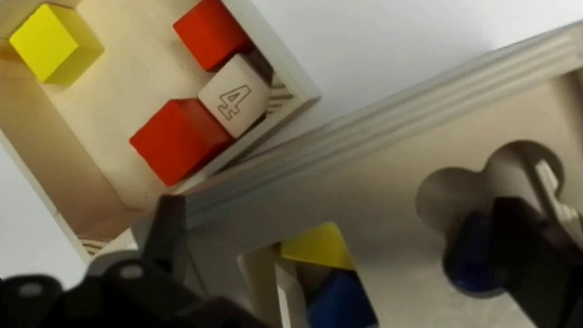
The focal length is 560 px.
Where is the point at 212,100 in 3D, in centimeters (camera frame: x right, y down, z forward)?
(-3.9, -3.1, 27.1)

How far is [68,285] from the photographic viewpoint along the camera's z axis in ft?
1.099

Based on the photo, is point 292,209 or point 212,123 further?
point 212,123

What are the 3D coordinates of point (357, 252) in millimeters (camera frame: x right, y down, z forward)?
(19, 26, 169)

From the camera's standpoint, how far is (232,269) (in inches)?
6.91

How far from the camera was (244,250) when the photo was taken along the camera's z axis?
0.174 meters

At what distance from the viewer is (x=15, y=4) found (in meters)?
0.263

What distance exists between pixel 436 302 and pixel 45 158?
0.207m

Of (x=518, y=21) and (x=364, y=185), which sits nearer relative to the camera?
(x=364, y=185)

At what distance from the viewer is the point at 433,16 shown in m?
0.283

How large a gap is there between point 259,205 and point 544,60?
8.4 centimetres

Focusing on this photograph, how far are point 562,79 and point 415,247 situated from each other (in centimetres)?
5.8

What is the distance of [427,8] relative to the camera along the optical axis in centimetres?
28.3

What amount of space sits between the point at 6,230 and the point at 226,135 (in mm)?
170

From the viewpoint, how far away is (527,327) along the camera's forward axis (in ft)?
0.540

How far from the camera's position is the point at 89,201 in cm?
28.9

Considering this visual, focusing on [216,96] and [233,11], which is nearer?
[233,11]

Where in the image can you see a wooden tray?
[115, 80]
